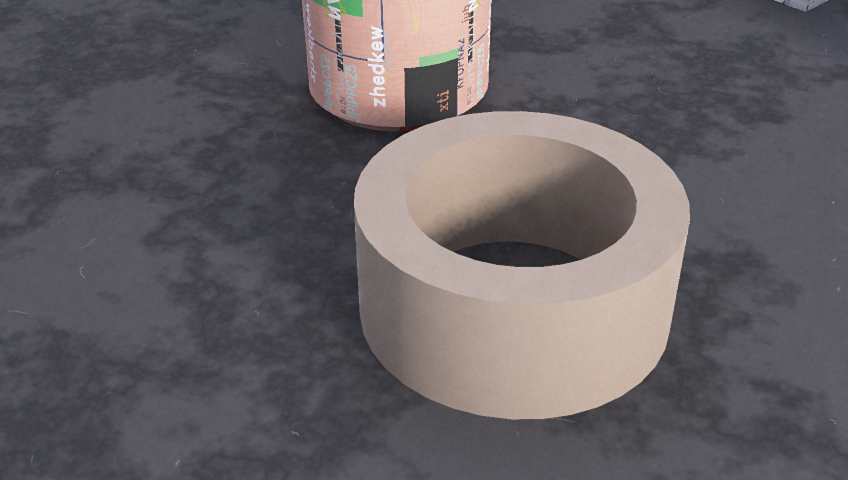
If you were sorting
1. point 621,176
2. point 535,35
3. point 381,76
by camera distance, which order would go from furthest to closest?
point 535,35 > point 381,76 > point 621,176

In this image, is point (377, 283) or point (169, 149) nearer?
point (377, 283)

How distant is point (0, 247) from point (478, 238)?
0.184m

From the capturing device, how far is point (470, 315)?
309mm

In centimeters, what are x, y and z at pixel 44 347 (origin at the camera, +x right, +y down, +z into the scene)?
(-13.0, 3.7, 35.9)

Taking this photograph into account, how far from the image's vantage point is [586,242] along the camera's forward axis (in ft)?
1.278

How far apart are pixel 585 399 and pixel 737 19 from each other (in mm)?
307

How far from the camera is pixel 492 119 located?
385 millimetres

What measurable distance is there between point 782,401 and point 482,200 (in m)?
0.127

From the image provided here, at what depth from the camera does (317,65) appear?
0.465m

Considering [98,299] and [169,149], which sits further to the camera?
[169,149]

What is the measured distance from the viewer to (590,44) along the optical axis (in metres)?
0.538

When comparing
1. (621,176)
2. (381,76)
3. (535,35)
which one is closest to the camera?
(621,176)

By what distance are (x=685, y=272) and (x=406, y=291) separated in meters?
0.125

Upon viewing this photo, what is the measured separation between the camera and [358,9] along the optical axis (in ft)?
1.416

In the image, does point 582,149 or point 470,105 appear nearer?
point 582,149

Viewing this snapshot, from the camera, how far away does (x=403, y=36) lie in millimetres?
436

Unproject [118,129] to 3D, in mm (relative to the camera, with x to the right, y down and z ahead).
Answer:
(-138, -50, 473)

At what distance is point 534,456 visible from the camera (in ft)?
1.048

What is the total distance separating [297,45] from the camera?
53.9cm

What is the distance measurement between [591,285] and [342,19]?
18.6 centimetres

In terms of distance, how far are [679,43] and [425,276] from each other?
0.930 feet

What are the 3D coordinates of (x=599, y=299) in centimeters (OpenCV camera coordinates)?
(5.1, 1.7, 30.6)
